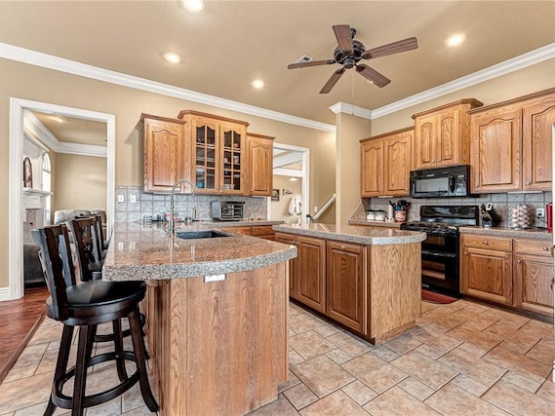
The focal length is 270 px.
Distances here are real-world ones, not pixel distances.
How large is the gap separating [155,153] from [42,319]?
2.17 meters

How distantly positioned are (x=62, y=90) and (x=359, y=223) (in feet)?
15.0

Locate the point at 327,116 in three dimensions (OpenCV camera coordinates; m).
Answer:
(0.95, -1.75, 5.17)

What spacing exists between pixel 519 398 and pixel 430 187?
2796 mm

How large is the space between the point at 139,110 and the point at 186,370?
3.67 metres

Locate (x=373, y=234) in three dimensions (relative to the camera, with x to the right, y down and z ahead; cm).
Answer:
(81, 22, 229)

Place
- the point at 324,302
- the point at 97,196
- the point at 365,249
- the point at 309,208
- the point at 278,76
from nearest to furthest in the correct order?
the point at 365,249 < the point at 324,302 < the point at 278,76 < the point at 309,208 < the point at 97,196

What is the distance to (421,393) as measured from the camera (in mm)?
1626

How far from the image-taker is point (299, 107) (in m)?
4.75

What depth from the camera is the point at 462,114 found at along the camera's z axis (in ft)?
11.6

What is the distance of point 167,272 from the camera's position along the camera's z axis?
109 cm

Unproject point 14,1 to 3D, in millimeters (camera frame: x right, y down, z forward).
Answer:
(-2318, -1817, 2389)

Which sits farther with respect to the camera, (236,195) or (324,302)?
(236,195)

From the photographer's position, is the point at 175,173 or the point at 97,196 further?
the point at 97,196

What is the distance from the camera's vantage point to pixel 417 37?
283cm

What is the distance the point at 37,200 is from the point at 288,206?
7017 mm

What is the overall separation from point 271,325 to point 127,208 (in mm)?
3107

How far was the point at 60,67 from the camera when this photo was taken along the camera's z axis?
330 cm

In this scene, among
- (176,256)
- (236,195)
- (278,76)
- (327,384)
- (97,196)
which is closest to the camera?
(176,256)

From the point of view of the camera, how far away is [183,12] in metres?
2.48

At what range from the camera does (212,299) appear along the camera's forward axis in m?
1.29

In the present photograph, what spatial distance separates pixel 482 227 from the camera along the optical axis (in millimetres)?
3260

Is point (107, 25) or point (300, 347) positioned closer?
point (300, 347)
